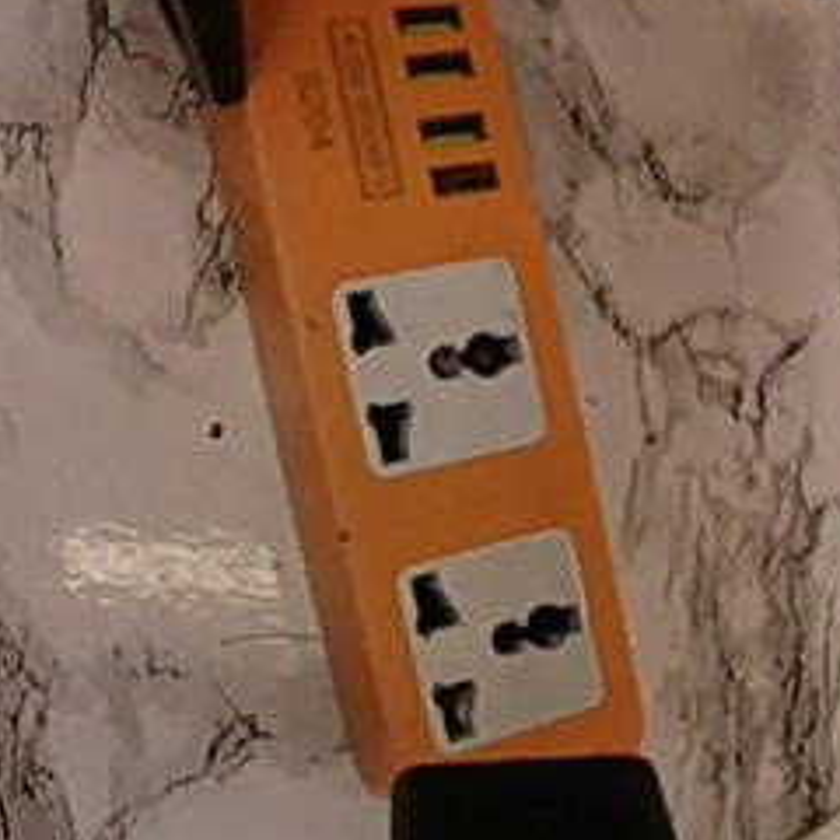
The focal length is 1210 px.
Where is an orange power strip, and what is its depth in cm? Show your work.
Pixel: (372, 148)
Opposite edges: (270, 395), (561, 333)
Size in the image = √((561 - 270)² + (395 - 333)²) = 298 px
Real size ≈ 5.3 cm
Distance from the camera = focal length × real size / size in the image = 1210 × 5.3 / 298 = 21.5 cm
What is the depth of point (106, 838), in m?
0.213
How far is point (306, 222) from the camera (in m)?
0.197
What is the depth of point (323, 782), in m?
0.231
